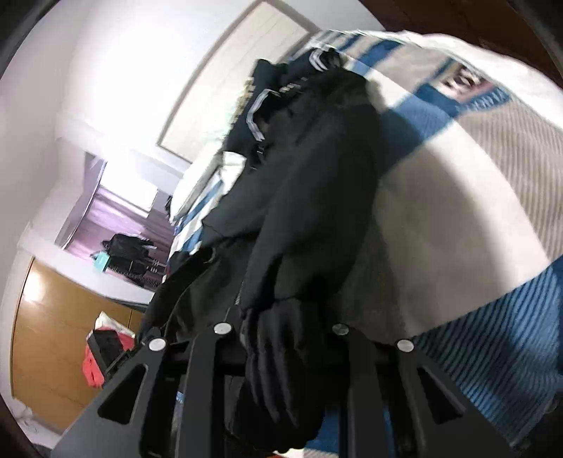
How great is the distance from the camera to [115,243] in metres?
2.268

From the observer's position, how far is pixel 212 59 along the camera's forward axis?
1.285 meters

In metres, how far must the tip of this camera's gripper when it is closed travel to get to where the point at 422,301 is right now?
0.117

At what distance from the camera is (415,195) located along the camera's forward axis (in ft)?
0.616

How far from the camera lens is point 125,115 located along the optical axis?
1.553 m

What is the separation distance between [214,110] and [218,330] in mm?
2045

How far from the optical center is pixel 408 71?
25.8 centimetres

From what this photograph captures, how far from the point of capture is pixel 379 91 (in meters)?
0.309

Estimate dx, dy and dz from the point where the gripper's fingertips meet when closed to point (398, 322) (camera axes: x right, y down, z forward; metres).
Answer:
(0.097, 0.036, 0.023)

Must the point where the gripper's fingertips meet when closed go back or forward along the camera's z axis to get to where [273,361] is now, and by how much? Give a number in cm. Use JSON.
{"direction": "back", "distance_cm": 6.3}

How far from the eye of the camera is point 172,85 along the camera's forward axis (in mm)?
1436

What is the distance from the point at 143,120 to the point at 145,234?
9.008 ft

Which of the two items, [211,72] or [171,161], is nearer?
[211,72]

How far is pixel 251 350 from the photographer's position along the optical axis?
0.071m

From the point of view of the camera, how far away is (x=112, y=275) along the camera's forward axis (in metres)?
2.070

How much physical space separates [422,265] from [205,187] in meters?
1.408

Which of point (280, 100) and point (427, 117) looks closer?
point (427, 117)

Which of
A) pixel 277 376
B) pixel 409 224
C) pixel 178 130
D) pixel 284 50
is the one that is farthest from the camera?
pixel 178 130

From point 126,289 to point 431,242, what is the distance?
2.895 metres

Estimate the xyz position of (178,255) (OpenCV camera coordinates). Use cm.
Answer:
(-39.5, 7.5, 76.7)

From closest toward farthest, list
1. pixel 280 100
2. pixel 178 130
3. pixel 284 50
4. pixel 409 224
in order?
pixel 409 224 < pixel 280 100 < pixel 284 50 < pixel 178 130

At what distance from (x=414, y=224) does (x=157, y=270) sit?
3.113 m

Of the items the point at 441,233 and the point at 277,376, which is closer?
the point at 277,376

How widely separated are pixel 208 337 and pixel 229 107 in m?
1.834

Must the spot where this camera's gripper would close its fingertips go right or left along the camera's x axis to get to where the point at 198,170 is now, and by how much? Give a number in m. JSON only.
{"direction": "left", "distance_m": 0.555}

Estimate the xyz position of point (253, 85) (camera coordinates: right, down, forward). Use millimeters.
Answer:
(-110, -589, 701)

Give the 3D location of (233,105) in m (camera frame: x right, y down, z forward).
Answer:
(-0.380, -1.026, 1.467)
